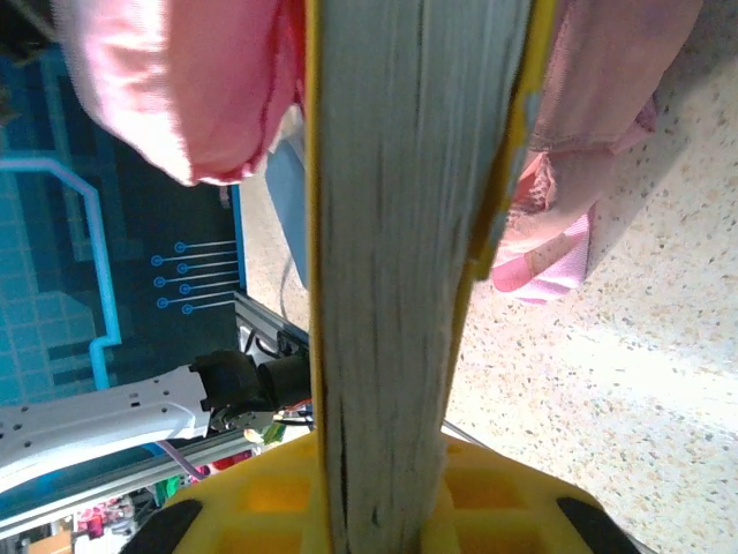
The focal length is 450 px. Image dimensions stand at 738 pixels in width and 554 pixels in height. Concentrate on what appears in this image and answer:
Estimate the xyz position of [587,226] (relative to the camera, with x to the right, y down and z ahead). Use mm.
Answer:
(120, -30, 249)

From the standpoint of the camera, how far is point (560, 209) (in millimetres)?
204

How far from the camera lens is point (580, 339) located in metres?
0.267

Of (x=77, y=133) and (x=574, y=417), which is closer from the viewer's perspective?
(x=574, y=417)

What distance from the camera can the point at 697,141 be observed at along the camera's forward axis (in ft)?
0.667

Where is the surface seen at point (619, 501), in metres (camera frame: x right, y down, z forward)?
(0.145, 0.128, 0.260)

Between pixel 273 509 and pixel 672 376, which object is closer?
pixel 273 509

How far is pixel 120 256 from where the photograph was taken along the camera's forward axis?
28.07 inches

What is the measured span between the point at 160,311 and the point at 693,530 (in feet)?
2.465

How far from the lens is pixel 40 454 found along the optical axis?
1.273ft

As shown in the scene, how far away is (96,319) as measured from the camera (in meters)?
0.707

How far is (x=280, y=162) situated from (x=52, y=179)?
0.388 meters

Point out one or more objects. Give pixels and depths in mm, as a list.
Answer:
- yellow book (388,231): 48 mm

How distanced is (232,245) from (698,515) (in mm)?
745

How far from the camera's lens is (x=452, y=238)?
0.168 ft

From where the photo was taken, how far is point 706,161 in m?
0.201

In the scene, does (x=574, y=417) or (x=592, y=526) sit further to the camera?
(x=574, y=417)

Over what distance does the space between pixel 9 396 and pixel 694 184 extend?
0.849 meters
